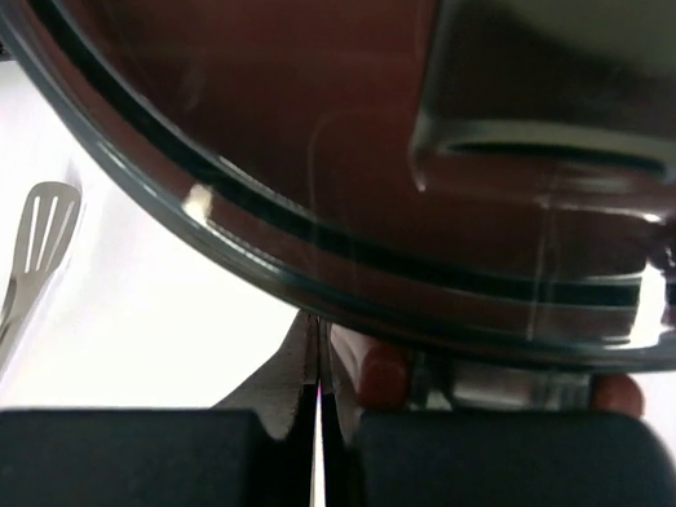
The scene depth at the spot at pixel column 34, row 177 is 31 cm.
From the lens, the spot at pixel column 260, row 335 is about 30 cm away.
The spot at pixel column 306, row 325 appears at a camera distance of 13 cm.
The scene depth at the spot at pixel column 224, row 370 is 30 cm.
